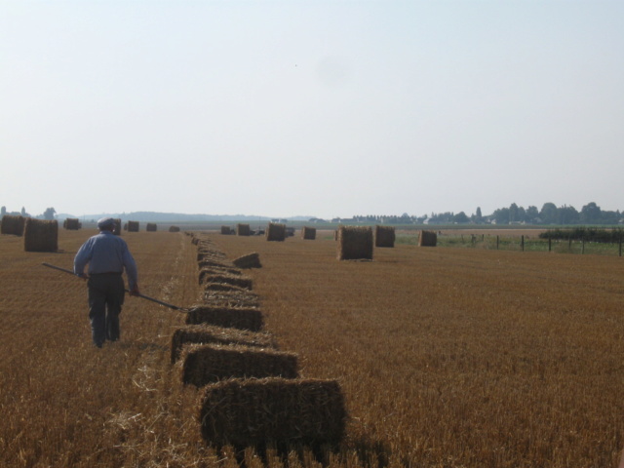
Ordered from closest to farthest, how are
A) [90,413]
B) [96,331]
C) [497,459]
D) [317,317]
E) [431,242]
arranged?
[497,459] → [90,413] → [96,331] → [317,317] → [431,242]

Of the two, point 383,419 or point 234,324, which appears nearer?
point 383,419

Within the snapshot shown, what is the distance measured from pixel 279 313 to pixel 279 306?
1173 mm

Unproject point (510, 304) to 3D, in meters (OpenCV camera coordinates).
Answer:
(4.96, 1.77, 16.34)

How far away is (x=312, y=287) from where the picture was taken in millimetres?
20016

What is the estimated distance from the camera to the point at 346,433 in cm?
625

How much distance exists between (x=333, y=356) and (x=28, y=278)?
14286 millimetres

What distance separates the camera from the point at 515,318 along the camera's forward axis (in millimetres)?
14016

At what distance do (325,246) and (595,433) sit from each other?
46600mm

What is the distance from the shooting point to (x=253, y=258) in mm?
27203

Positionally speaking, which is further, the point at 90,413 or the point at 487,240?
the point at 487,240

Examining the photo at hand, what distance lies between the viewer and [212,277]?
16.8 metres

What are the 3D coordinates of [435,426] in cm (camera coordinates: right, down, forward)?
(123, 192, 652)

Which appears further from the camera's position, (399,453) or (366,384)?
(366,384)

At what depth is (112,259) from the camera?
10383 millimetres

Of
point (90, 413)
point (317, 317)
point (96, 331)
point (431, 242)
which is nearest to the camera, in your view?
point (90, 413)

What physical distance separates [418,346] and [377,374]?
85.2 inches

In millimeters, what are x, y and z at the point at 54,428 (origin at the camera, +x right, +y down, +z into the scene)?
(-2464, 1858, 6246)

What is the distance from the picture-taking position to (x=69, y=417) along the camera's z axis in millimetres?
6586

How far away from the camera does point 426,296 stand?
58.4 feet

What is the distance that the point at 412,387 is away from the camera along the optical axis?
26.0ft

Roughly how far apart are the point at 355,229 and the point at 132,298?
1931 centimetres

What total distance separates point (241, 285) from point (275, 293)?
3.44ft
